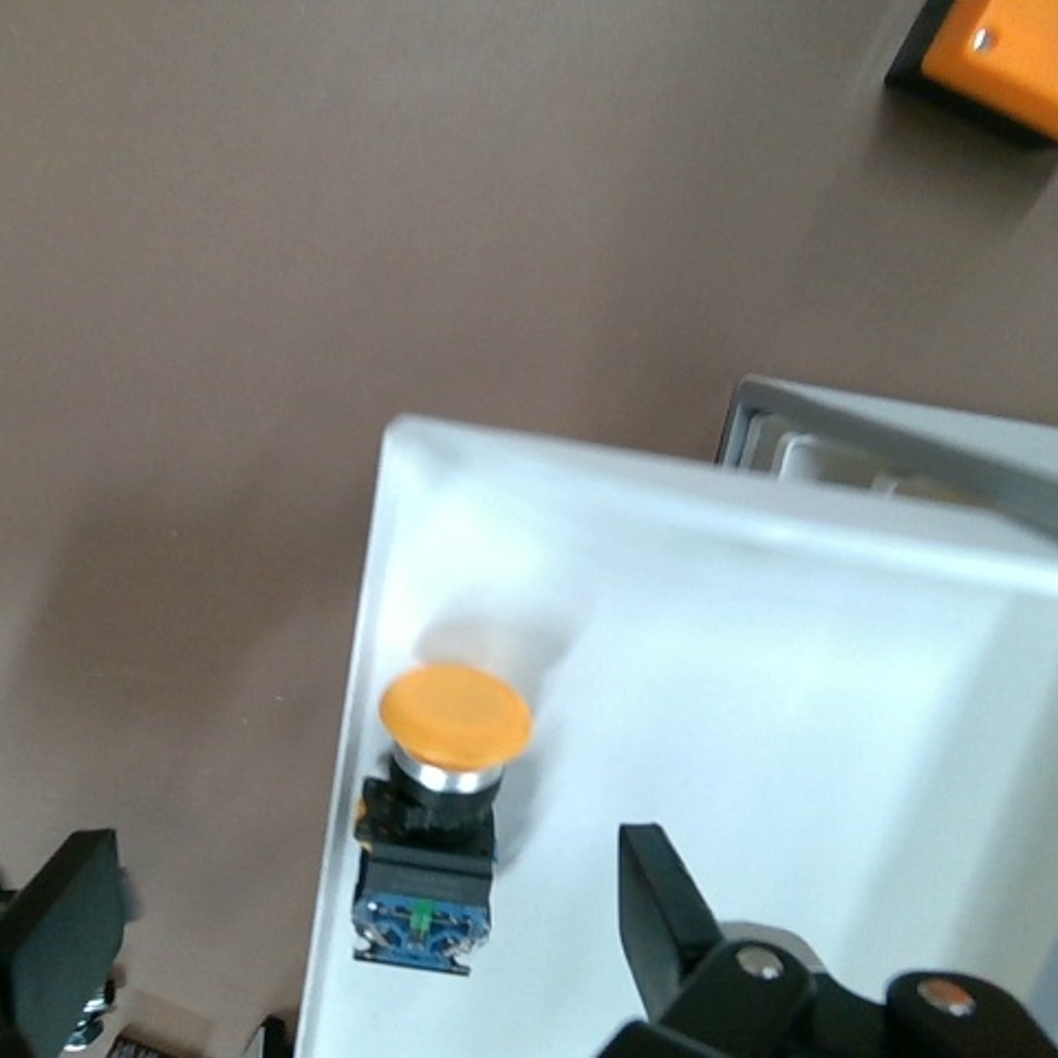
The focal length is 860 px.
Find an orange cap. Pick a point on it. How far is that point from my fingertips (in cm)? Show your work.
Where the fingertips would meet: at (369, 843), depth ≈ 16.4 cm
Orange cap: at (457, 717), depth ≈ 20.5 cm
Forward = object depth - fingertip depth = 20.5 - 16.4 = 4.1 cm
Right of the fingertips ≈ 1.8 cm
Down from the fingertips ≈ -1.5 cm
Total distance = √(forward² + right² + down²) = √(4.1² + 1.8² + (-1.5)²) = 4.7 cm
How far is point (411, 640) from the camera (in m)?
0.216
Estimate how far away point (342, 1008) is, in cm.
26.3
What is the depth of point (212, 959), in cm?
54.5
